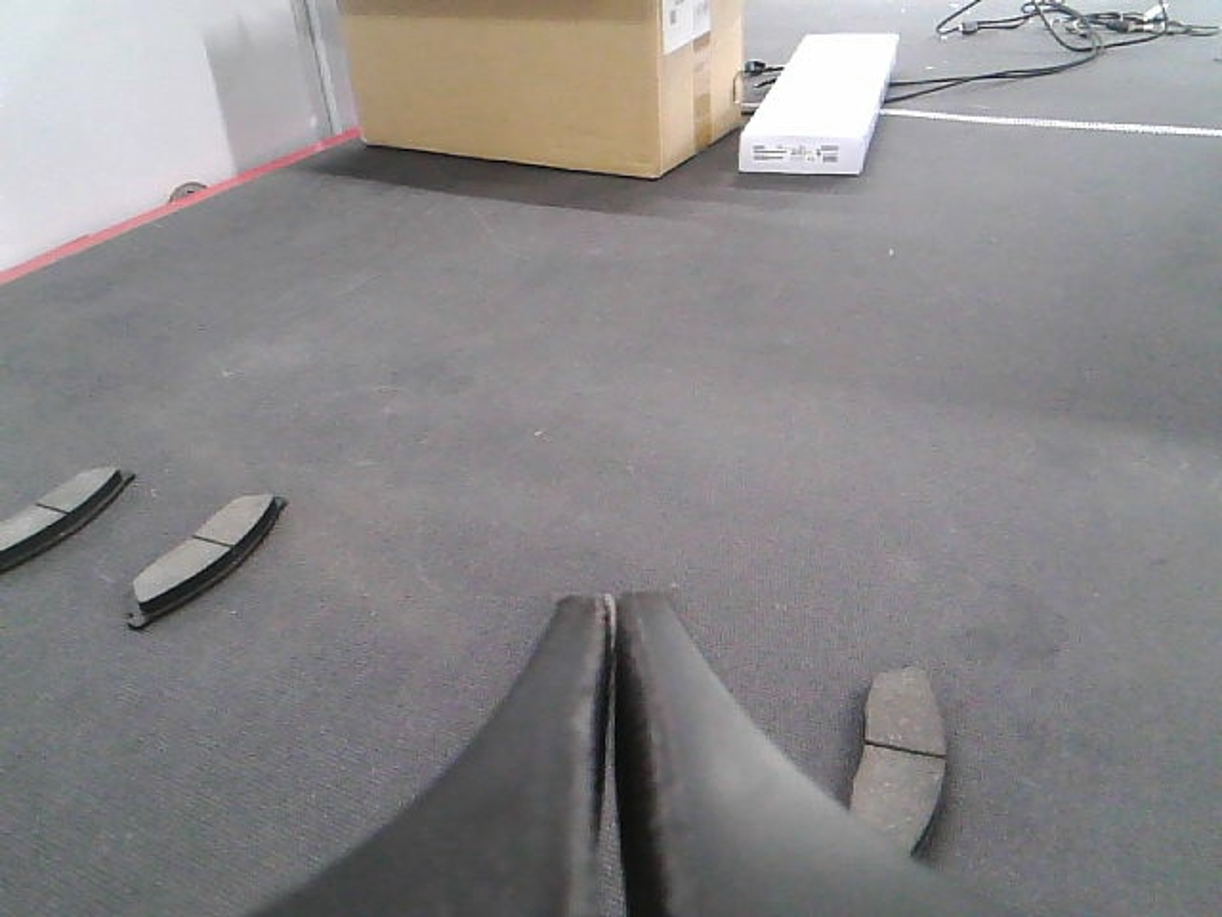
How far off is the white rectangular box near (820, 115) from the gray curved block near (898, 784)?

roughly 35.8 in

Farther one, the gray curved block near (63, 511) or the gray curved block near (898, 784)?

the gray curved block near (63, 511)

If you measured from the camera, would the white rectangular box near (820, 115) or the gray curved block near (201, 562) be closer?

the gray curved block

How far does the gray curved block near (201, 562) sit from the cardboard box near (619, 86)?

roughly 29.2 in

